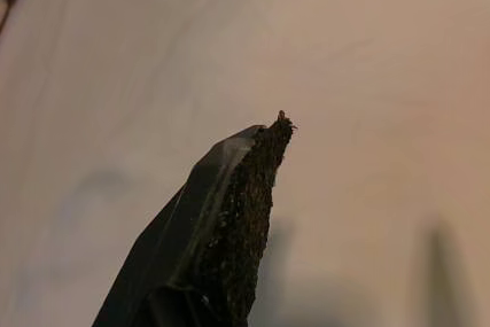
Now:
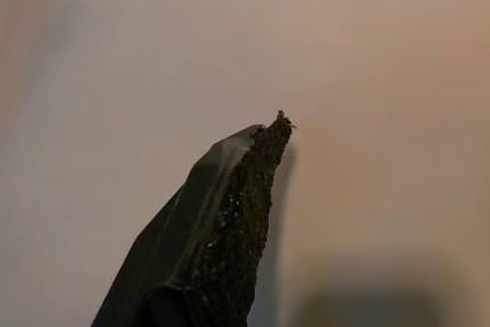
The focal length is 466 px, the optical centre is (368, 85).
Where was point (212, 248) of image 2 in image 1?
on the gripper
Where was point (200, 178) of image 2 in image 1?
on the gripper
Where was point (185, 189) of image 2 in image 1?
on the gripper
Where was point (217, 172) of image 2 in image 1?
on the gripper
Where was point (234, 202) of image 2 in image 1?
on the gripper
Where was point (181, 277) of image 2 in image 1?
on the gripper
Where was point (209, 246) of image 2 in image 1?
on the gripper
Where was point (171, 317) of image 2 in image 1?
on the gripper
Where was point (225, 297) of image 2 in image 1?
on the gripper
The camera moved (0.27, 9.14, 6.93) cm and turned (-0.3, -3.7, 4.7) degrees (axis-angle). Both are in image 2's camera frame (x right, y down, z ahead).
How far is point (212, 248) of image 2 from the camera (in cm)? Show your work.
Match in image 1: it moves with the camera, so can't triangulate
Depth ≈ 7.0 cm
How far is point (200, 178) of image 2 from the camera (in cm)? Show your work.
Match in image 1: it moves with the camera, so can't triangulate
Depth ≈ 7.9 cm
